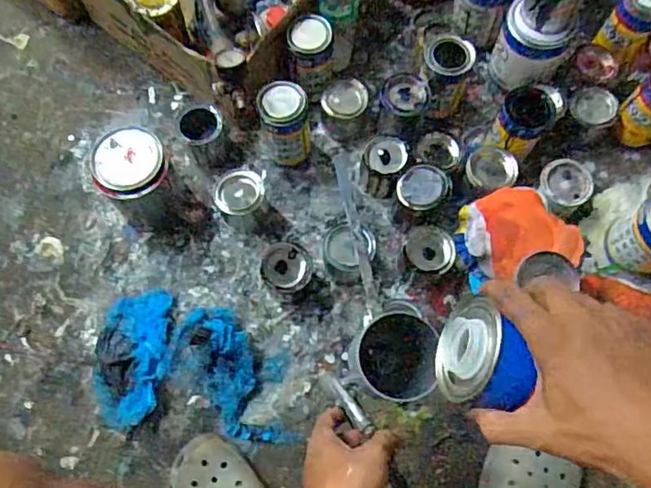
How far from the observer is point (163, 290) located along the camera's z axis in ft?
2.628

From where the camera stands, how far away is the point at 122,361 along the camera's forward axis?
77.0 centimetres

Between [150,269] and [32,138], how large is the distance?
1.026ft

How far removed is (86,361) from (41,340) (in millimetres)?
75

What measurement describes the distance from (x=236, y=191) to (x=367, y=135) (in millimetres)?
243

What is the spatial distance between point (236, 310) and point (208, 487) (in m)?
0.241

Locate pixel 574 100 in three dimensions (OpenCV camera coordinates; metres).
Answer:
(0.380, -0.219, 0.850)

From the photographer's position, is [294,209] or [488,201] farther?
[294,209]

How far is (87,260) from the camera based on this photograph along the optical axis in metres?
0.824

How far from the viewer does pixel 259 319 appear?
2.638ft

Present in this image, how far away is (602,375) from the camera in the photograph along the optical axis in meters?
0.347

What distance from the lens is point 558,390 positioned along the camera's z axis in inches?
14.21

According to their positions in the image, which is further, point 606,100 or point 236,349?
point 606,100

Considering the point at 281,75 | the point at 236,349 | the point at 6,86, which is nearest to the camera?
the point at 236,349

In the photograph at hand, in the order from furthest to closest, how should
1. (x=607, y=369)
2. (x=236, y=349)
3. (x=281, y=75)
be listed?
(x=281, y=75)
(x=236, y=349)
(x=607, y=369)

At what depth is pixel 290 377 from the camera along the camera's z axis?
78.2 cm

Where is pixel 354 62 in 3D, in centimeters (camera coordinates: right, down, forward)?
(5.0, -31.1, 94.8)

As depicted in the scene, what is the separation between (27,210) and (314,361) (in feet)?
1.667

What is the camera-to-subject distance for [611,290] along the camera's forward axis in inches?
31.72

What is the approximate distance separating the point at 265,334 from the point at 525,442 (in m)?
0.480

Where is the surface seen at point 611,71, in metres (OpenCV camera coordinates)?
(0.444, -0.268, 0.869)

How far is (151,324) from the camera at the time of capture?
77.5 cm
